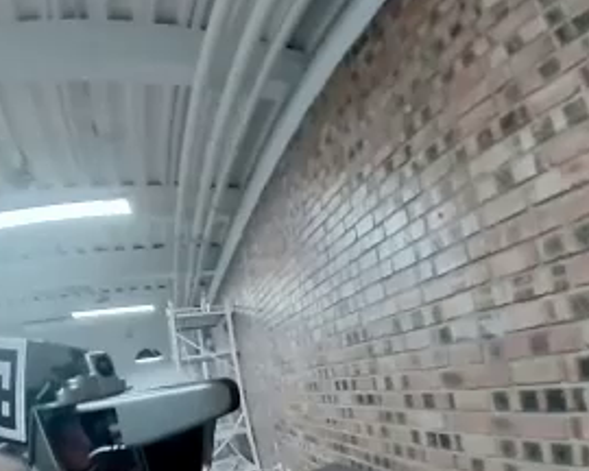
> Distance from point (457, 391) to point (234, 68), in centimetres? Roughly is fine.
165 centimetres or so.
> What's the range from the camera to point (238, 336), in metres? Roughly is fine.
Looks like 3.45 metres.
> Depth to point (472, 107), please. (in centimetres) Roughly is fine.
About 73 centimetres from the camera.
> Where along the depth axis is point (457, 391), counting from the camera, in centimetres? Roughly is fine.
Roughly 69 centimetres from the viewpoint.
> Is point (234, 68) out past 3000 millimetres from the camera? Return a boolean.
False
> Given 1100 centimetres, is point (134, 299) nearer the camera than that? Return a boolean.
True
